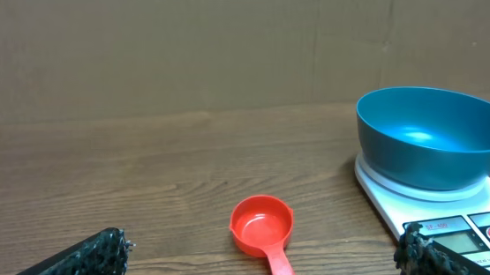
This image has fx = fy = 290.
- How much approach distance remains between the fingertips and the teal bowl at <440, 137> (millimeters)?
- 282 mm
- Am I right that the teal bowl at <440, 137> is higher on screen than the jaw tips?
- yes
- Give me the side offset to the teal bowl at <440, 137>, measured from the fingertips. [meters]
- right: 0.237 m
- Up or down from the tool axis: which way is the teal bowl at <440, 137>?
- down
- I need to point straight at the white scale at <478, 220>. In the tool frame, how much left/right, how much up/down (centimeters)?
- right: 21.8 cm, down: 12.7 cm
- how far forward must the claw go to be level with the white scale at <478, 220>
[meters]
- 0.156 m
